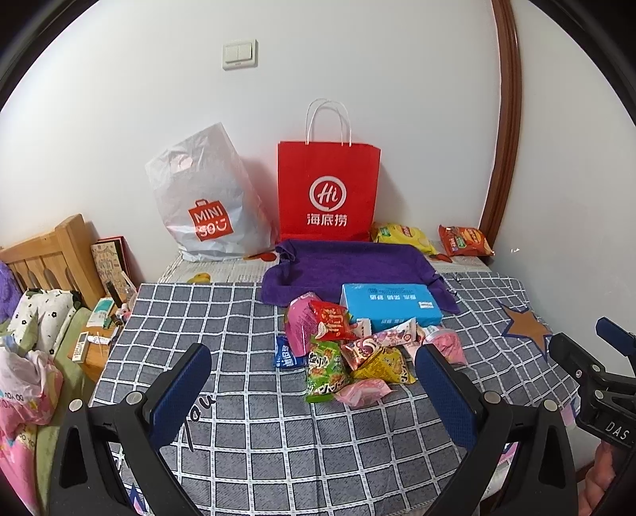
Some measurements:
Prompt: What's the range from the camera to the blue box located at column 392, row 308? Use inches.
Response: 13.9 inches

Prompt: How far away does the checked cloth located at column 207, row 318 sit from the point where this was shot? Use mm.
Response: 398 millimetres

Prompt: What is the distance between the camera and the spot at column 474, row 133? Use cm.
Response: 52.9 centimetres

